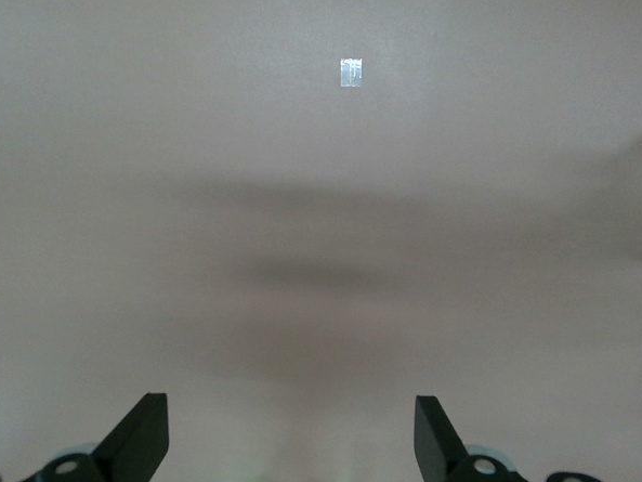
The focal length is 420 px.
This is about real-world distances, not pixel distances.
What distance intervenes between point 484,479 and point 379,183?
17.71 inches

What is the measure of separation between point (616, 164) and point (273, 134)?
42.4 centimetres

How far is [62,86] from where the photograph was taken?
50.1cm

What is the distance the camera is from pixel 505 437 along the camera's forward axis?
630mm

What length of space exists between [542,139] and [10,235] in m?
0.70

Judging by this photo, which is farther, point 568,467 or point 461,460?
point 568,467

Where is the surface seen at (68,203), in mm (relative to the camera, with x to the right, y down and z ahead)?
(-331, -50, 547)

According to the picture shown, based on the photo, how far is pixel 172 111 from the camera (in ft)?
1.67

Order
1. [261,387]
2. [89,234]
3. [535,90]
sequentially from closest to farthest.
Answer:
[535,90] → [89,234] → [261,387]

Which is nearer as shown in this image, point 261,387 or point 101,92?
point 101,92

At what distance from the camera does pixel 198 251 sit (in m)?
0.56

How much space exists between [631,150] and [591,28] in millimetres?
153

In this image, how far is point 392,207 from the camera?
1.765 ft

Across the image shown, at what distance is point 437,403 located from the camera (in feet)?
0.45

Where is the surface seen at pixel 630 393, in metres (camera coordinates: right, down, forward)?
(0.447, 0.221, 0.600)

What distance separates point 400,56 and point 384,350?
384 millimetres

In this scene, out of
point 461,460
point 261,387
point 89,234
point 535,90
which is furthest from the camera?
point 261,387

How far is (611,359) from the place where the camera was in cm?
58.7

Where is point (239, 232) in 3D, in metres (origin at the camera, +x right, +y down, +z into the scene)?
(-0.107, -0.011, 0.553)

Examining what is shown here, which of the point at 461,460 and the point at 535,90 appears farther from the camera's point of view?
the point at 535,90

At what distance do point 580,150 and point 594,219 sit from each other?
0.09 metres

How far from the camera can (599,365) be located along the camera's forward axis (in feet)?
1.94

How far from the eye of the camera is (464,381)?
23.77 inches
